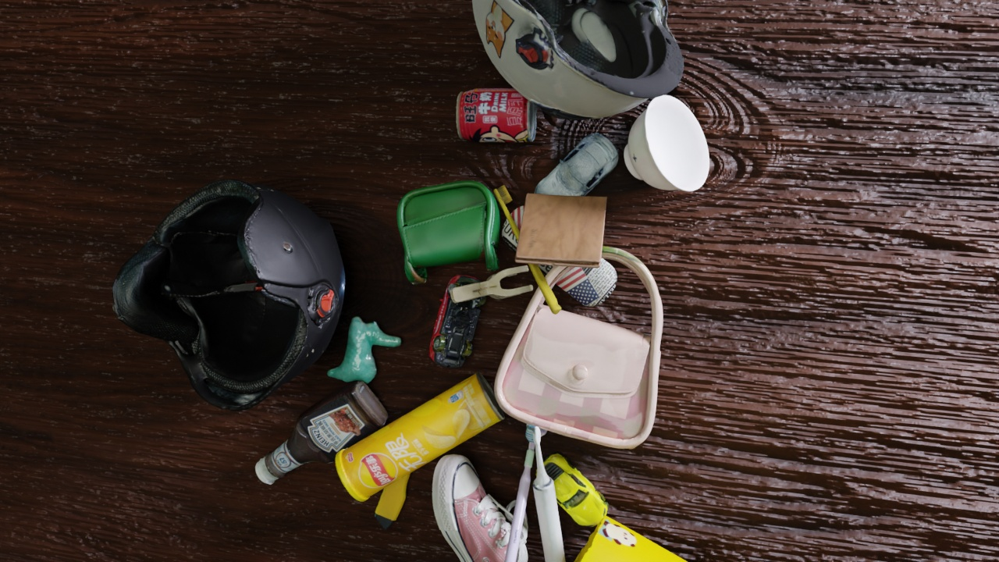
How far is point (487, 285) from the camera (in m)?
0.87
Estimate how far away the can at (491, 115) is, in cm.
90.3
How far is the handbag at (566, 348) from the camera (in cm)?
86.6
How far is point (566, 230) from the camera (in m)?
0.84
